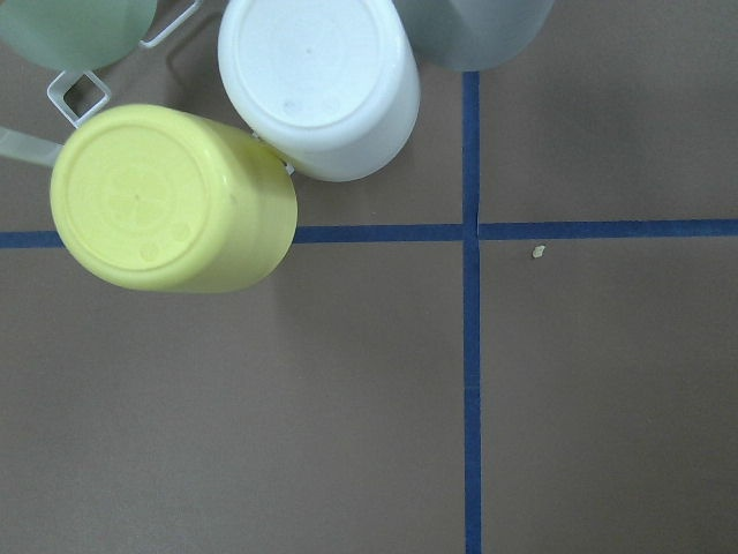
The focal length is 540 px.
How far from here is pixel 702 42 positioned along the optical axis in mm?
304

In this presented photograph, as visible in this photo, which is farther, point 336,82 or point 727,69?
point 727,69

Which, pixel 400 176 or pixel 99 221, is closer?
pixel 99 221

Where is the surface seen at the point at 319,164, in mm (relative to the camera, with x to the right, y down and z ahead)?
(-18, -42, 194)

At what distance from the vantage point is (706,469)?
32.0 centimetres

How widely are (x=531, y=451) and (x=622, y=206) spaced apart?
155 mm

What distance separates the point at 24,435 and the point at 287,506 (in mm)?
169

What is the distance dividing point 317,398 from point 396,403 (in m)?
0.047

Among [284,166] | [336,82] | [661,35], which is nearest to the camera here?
[336,82]

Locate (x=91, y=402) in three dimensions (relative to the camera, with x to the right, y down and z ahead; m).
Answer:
(-0.170, 0.075, 0.328)

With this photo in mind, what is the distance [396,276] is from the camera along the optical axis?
318mm

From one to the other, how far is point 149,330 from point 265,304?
0.239ft

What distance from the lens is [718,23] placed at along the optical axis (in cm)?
30.3

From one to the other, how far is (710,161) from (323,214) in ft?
0.742

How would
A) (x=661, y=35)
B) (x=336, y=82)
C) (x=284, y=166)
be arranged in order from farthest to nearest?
(x=661, y=35) > (x=284, y=166) > (x=336, y=82)

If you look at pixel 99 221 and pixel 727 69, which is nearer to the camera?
pixel 99 221

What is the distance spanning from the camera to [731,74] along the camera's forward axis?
0.305 meters

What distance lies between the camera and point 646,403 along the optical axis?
31.8 centimetres

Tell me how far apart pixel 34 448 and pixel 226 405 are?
0.124 metres

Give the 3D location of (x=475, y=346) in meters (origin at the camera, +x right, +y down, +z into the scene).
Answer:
(0.063, 0.040, 0.319)

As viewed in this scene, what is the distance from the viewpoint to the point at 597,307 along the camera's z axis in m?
0.315

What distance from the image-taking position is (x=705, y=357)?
12.42 inches

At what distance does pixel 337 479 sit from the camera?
12.85 inches
